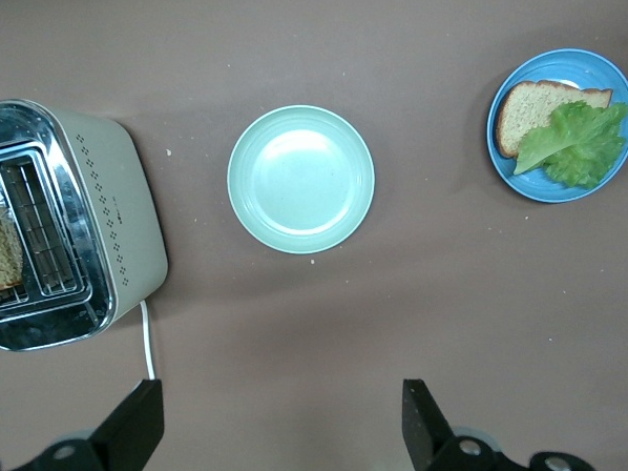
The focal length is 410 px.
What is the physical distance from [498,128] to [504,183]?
0.259 ft

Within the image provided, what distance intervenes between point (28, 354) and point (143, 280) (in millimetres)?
287

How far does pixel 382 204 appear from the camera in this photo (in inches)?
22.79

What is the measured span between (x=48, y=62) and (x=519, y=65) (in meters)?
0.640

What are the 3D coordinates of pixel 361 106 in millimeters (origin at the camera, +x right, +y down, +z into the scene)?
(65, -176, 556)

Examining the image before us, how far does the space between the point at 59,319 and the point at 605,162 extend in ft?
2.249

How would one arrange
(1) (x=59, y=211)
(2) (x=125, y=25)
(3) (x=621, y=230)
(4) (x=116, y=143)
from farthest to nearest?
(3) (x=621, y=230), (2) (x=125, y=25), (4) (x=116, y=143), (1) (x=59, y=211)

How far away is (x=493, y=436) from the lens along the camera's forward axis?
0.640 meters

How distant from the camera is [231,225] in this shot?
58.2 cm

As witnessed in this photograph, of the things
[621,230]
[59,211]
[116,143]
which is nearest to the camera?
[59,211]

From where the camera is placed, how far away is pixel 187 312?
23.75 inches

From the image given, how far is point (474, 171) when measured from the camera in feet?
1.879

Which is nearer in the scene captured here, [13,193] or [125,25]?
[13,193]

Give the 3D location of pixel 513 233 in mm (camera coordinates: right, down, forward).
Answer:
(287, -2, 587)

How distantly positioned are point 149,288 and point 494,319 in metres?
0.493

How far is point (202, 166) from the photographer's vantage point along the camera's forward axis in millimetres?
568

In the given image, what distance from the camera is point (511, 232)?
587mm

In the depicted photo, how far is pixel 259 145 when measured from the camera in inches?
21.76

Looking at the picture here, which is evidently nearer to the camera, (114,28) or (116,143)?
(116,143)

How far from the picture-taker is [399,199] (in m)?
0.578

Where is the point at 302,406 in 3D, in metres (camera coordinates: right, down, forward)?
(-0.017, 0.265, 0.630)

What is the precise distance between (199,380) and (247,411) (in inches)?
3.54
